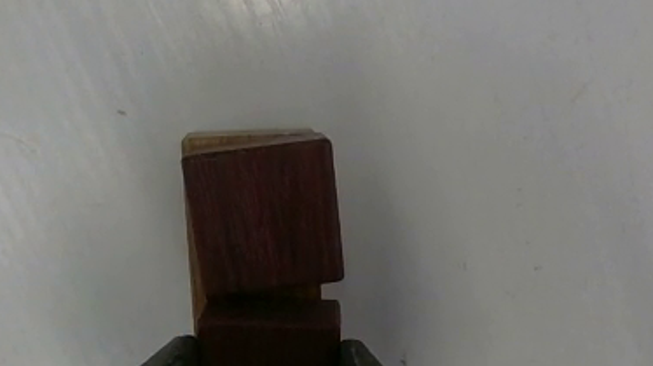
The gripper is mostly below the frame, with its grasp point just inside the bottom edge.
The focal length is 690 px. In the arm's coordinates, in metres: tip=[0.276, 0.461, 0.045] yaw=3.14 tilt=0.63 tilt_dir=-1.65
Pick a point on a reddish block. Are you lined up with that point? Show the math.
Reddish block: at (268, 351)
Spot straight below the gripper: (266, 354)
Gap right in the image: about 0.000 m
Gap up in the image: about 0.004 m
Image right, in the arm's axes = (cos(yaw), sin(yaw)) = (cos(3.14), sin(3.14)) = (-1.000, 0.002)
Image up, in the arm's axes = (-sin(yaw), cos(yaw)) = (-0.002, -1.000)
Move = gap right * image right + gap up * image up = 0.000 * (-1.000, 0.002) + 0.004 * (-0.002, -1.000) = (0.000, -0.004) m
Goal = tip + move = (0.276, 0.461) + (0.000, -0.004) = (0.276, 0.457) m
Length of the move = sqrt(0.000^2 + (-0.004)^2) = 0.004 m
Lined up (within 0.02 m)? 0.004 < 0.02, so yes
